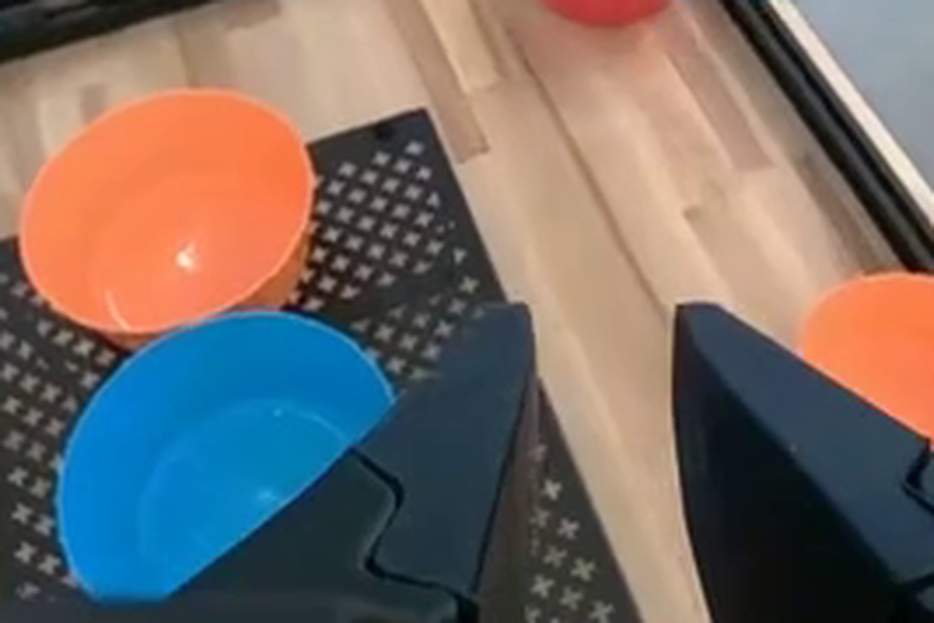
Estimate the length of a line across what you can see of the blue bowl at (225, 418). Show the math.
Physical span ≈ 11.9 cm
Opposite edges: (63, 549), (334, 329)
Apparent span = sqrt((334 - 63)^2 + (549 - 329)^2) = 349 px
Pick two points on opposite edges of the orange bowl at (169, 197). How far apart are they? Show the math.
Physical span ≈ 11.6 cm
Opposite edges: (21, 252), (312, 175)
Apparent span = sqrt((312 - 21)^2 + (252 - 175)^2) = 301 px
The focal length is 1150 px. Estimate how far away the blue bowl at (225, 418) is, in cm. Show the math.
Depth = focal length * physical span / apparent span = 1150 * 11.9 / 349 = 39.2 cm
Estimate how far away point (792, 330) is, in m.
0.610
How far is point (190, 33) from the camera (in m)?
0.784
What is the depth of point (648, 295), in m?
0.631
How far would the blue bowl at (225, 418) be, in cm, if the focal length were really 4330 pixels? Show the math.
Depth = focal length * physical span / apparent span = 4330 * 11.9 / 349 = 147.6 cm
